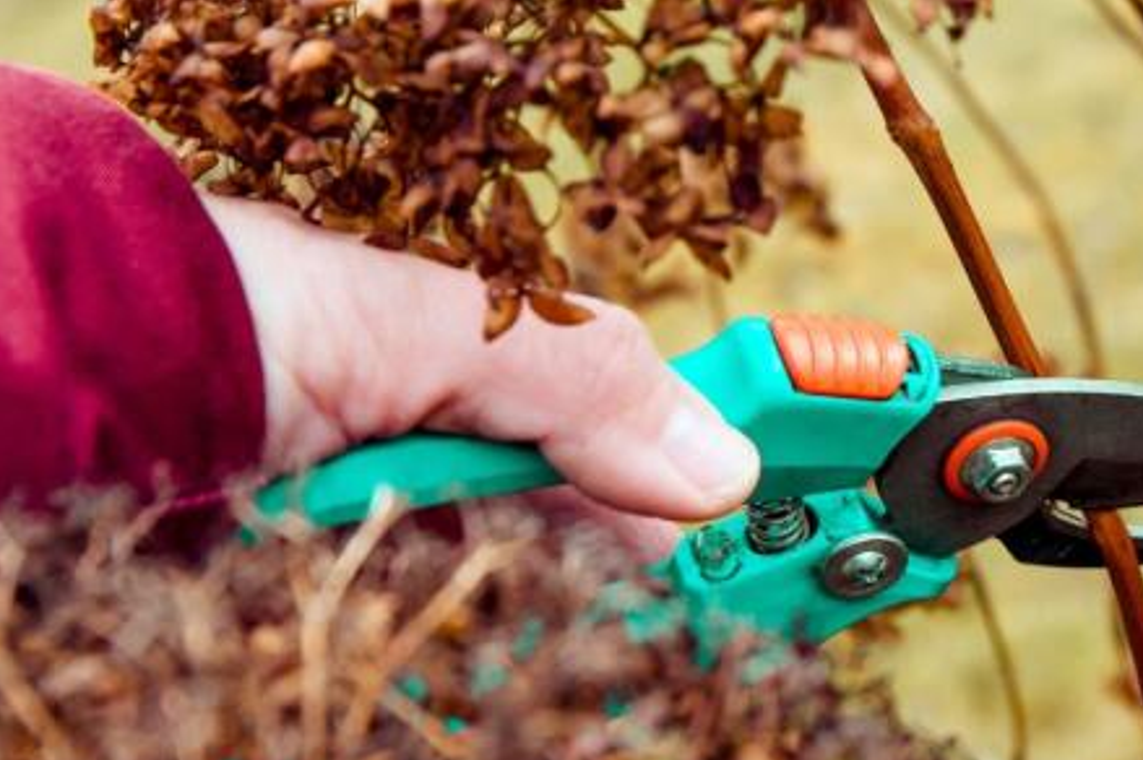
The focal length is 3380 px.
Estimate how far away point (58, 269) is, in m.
0.563
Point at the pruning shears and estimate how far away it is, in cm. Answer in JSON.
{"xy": [876, 472], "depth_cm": 62.8}
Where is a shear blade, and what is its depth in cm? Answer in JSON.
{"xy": [1079, 459], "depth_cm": 63.7}
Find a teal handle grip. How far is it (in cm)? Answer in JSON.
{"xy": [719, 553], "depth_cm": 62.8}
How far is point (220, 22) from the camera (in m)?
0.580
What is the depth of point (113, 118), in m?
0.578
